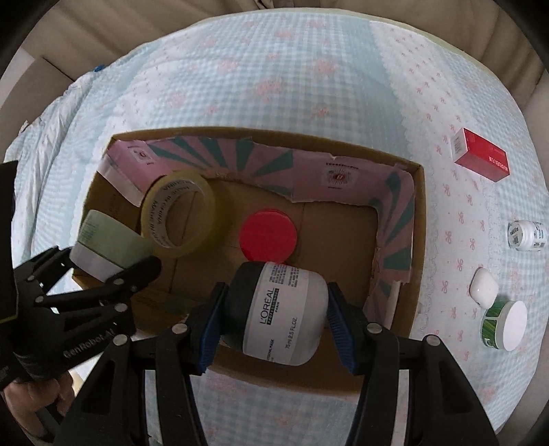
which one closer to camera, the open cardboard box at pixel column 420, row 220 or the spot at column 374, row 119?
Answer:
open cardboard box at pixel column 420, row 220
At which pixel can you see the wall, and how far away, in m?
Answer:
Can't see any wall
